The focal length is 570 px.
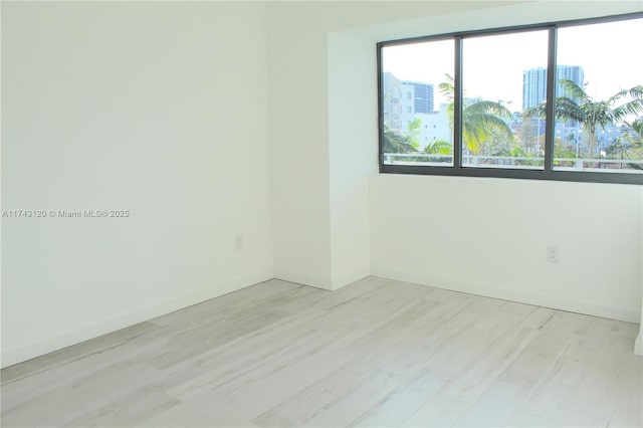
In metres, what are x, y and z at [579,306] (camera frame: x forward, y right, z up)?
(3.81, 1.72, -0.62)

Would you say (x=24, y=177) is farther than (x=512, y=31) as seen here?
No

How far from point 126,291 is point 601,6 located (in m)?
3.45

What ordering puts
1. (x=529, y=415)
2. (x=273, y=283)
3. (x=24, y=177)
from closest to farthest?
1. (x=529, y=415)
2. (x=24, y=177)
3. (x=273, y=283)

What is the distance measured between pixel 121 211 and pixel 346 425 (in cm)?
204

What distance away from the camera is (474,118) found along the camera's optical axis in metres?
4.34

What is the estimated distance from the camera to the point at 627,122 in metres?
3.69

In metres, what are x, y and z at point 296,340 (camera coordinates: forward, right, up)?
(3.48, -0.15, -0.77)

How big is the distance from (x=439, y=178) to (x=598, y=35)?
4.66ft

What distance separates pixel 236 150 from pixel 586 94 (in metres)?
2.51

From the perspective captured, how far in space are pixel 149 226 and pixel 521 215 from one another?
101 inches

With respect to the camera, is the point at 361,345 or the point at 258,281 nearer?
the point at 361,345

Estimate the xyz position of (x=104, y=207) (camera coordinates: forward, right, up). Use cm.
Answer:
(355, -135, 4)

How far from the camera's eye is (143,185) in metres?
3.76

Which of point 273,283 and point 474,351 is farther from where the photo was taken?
point 273,283

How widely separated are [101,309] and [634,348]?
3159 mm

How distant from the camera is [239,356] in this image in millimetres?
3254

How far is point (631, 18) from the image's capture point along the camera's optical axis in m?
3.58

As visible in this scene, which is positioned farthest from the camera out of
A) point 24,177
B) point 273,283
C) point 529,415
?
point 273,283

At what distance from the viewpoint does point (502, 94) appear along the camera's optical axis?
4.18 metres

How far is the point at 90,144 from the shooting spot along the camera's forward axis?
3441 mm

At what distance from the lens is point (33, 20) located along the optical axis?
3113mm

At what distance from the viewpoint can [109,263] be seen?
3598mm
